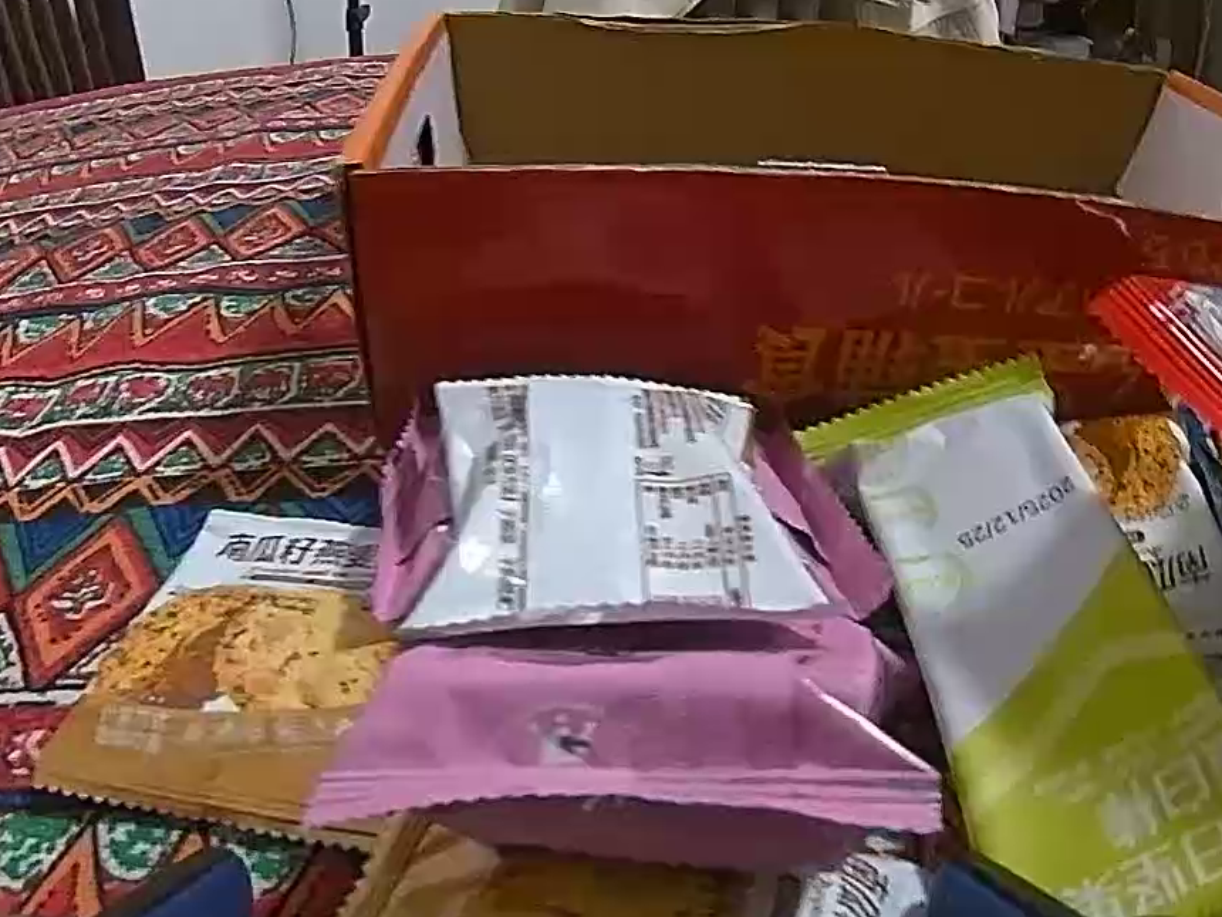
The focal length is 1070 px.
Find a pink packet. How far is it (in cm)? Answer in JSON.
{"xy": [678, 745], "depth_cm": 12.5}
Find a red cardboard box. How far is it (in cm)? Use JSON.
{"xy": [820, 218], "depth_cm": 21.1}
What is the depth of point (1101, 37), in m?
3.183
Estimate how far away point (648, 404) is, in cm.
18.6
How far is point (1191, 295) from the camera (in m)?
0.148
